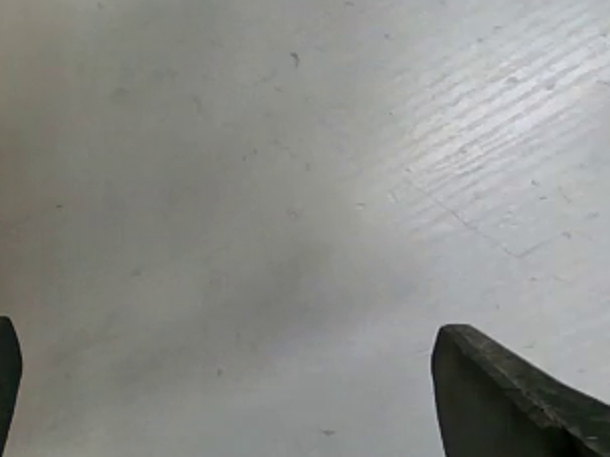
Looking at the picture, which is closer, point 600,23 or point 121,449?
point 600,23

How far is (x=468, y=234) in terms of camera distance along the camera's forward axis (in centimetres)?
19.8

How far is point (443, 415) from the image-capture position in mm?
144

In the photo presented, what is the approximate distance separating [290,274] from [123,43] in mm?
68

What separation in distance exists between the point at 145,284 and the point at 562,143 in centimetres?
10.7

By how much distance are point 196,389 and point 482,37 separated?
0.113 meters

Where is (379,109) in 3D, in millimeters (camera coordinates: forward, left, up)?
(187, -17, 28)

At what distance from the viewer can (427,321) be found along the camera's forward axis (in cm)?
20.5

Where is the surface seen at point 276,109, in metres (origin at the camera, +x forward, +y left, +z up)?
(0.185, 0.007, 0.027)

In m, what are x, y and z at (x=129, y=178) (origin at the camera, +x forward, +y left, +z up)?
(0.188, 0.042, 0.012)

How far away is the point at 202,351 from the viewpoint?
0.669 feet

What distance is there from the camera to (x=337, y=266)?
0.199m

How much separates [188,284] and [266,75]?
55 millimetres

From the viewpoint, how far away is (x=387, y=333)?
0.206 meters

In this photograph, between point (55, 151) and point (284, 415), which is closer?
point (55, 151)

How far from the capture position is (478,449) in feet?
0.402

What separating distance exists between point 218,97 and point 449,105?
5.4cm

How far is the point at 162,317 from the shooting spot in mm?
200

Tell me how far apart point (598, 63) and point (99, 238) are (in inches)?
4.91

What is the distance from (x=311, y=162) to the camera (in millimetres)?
190

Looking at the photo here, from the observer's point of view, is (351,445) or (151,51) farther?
(351,445)
